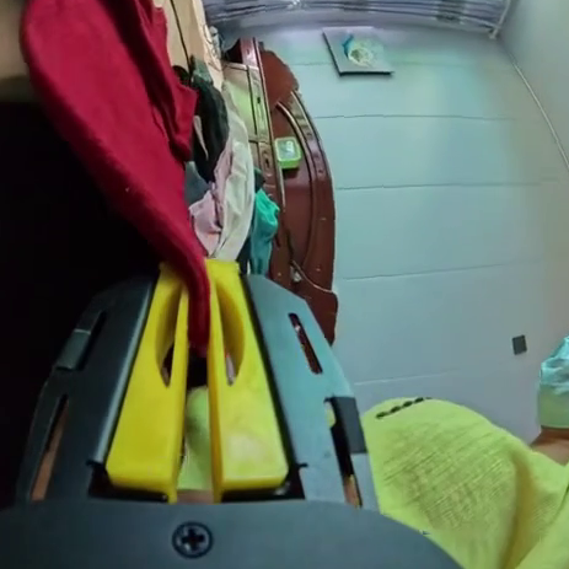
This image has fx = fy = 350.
Input: camera to the surface at (223, 183) longer than camera to the surface at (345, 123)?
Output: No.
Input: Give me the direct distance from the surface at (345, 123) to the surface at (252, 178).
Output: 1.74 meters.
Input: What distance separates the surface at (459, 258) from the camera?
Output: 2.62 meters.
Input: Distance from the surface at (223, 183) to the surface at (459, 258)?
Output: 2.08 meters.
Input: Please report the distance between the lens and the surface at (242, 97).
Output: 2.49 meters.
Input: Of the surface at (479, 162) and the surface at (252, 178), which has the smaller depth?
Output: The surface at (252, 178).
Input: depth of the surface at (413, 153)
Output: 2.81 meters.
